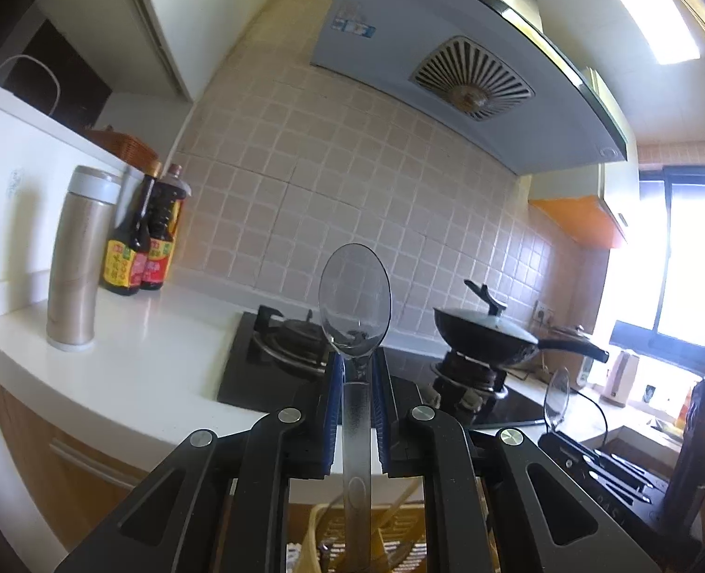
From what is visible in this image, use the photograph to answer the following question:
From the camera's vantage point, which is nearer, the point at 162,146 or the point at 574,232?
the point at 162,146

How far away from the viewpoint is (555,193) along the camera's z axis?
2.835 ft

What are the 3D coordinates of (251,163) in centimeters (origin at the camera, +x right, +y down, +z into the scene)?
(-27.6, -33.4, 70.1)

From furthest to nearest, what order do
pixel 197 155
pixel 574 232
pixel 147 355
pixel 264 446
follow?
pixel 574 232 > pixel 197 155 > pixel 147 355 > pixel 264 446

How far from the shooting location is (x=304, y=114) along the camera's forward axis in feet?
2.351

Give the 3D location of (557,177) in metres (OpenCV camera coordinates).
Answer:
(0.801, -0.430, 0.857)

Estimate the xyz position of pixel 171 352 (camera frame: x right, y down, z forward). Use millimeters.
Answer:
(-244, 89, 324)

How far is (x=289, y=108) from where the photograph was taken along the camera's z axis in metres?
0.701

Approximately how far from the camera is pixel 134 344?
296 millimetres

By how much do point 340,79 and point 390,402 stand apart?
93.3cm

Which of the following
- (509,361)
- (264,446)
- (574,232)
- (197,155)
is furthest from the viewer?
(574,232)

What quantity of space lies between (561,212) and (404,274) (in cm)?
75.9

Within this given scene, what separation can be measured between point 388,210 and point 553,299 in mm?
937

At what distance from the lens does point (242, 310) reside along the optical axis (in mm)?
683

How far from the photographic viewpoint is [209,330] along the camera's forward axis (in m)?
0.465

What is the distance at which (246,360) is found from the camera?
395 millimetres

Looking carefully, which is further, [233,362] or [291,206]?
[291,206]

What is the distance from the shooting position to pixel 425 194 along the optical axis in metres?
0.859

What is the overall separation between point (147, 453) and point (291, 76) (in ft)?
3.052

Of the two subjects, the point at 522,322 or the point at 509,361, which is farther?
the point at 522,322

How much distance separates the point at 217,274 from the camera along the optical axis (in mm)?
717

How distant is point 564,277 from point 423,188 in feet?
2.971

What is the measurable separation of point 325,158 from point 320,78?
0.280m
